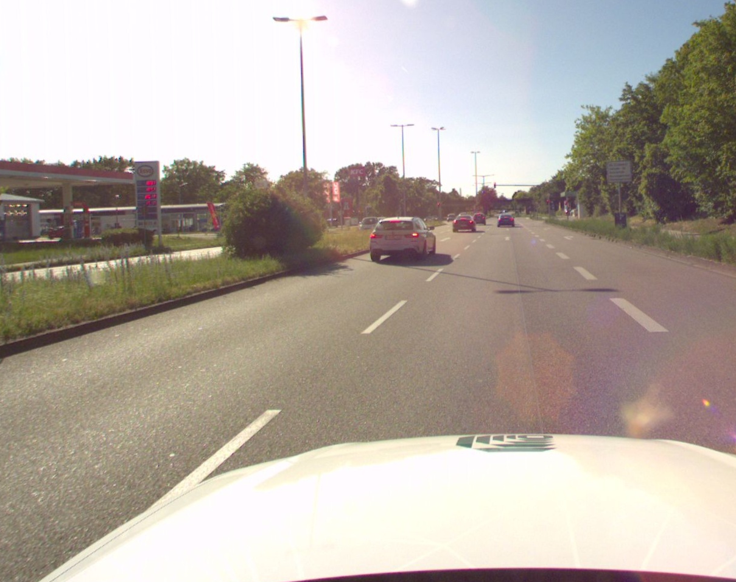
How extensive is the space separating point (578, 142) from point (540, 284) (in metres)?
61.9

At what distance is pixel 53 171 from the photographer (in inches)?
2014

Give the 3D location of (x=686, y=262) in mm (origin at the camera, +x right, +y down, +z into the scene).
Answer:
(8984, -685, 15231)

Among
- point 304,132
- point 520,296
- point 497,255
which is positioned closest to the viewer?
point 520,296

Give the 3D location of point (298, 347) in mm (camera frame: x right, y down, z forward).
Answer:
(-688, 590, 7102)

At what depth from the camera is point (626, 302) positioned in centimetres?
922

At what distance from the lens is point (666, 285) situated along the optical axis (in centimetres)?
1093

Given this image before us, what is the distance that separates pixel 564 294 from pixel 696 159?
67.8 feet

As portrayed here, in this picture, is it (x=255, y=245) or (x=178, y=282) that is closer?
(x=178, y=282)

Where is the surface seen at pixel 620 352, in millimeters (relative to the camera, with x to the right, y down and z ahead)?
(2706, 665, 6018)

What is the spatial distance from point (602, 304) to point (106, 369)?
262 inches

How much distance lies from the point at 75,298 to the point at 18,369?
130 inches

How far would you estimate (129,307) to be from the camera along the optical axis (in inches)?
407

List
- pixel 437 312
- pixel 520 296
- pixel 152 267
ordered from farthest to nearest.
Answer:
pixel 152 267
pixel 520 296
pixel 437 312

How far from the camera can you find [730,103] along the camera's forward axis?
22943 mm

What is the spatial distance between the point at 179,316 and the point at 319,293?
276 centimetres

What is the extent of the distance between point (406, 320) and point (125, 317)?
4297mm

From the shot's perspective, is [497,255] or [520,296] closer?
[520,296]

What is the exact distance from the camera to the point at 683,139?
25001 mm

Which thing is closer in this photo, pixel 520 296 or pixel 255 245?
pixel 520 296

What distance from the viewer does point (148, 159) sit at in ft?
157

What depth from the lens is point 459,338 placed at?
7099 millimetres

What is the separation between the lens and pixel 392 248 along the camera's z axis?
1870 cm
